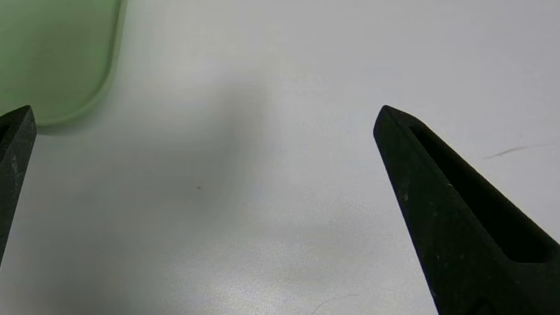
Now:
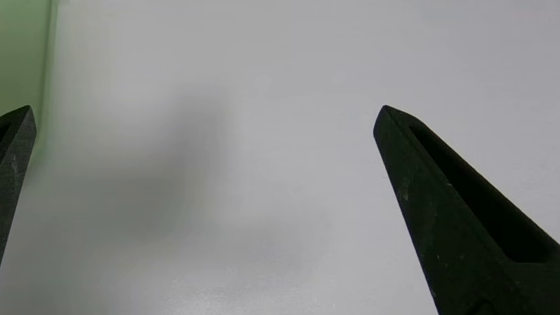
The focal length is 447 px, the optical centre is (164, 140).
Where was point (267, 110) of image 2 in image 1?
[357, 74]
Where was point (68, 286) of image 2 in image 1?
[123, 239]
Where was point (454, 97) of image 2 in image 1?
out of view
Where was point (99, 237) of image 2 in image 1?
[160, 192]
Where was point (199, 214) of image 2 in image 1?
[269, 180]
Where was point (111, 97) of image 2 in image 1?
[186, 44]
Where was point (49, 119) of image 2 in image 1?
[117, 61]
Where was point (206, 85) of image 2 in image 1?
[292, 40]
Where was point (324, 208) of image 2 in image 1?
hidden
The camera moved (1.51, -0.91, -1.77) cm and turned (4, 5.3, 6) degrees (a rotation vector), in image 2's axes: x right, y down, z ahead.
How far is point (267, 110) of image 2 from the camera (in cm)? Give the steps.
In image 1: (357, 74)
Lens distortion: small
Without the rotation = (357, 74) rotated by (-4, -5.3, -6) degrees = (302, 90)
Parallax in x = 302 - 267 = 35 px
Pixels from centre = 302 - 164 = 138 px
Depth = (focal length * move right - pixels from centre * move ahead) / parallax = (447 * 1.51 - 138 * (-1.77)) / 35 = (674.97 - (-244.26)) / 35 = 919.23 / 35 = 26.3 cm
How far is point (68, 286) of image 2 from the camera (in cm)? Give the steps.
In image 1: (123, 239)
Lens distortion: small
Without the rotation = (123, 239) rotated by (-4, -5.3, -6) degrees = (92, 280)
Parallax in x = 92 - 68 = 24 px
Pixels from centre = 92 - 164 = -72 px
Depth = (focal length * move right - pixels from centre * move ahead) / parallax = (447 * 1.51 - (-72) * (-1.77)) / 24 = (674.97 - 127.44) / 24 = 547.53 / 24 = 22.8 cm
